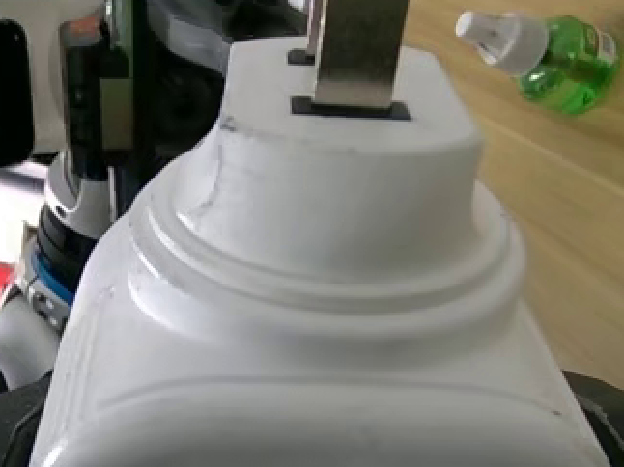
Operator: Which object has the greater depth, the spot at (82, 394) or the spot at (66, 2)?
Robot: the spot at (66, 2)
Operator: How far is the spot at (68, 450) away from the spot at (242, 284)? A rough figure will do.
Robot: about 0.02 metres
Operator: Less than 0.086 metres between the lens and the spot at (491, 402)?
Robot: yes
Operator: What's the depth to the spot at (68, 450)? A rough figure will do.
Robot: about 0.06 metres
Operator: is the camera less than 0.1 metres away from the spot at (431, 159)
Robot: yes
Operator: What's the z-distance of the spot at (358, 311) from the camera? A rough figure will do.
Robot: about 0.06 metres
